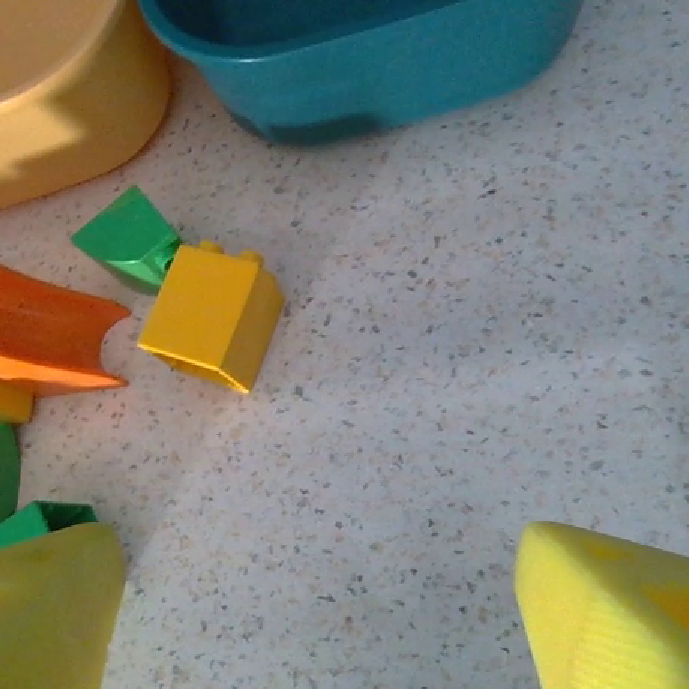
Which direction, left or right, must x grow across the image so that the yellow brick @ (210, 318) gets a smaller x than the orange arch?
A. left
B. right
A. left

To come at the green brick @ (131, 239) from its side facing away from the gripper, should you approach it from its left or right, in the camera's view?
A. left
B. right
A. left

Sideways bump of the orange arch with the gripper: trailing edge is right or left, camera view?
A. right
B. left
A. right

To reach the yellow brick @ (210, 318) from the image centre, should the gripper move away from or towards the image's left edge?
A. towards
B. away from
A. towards

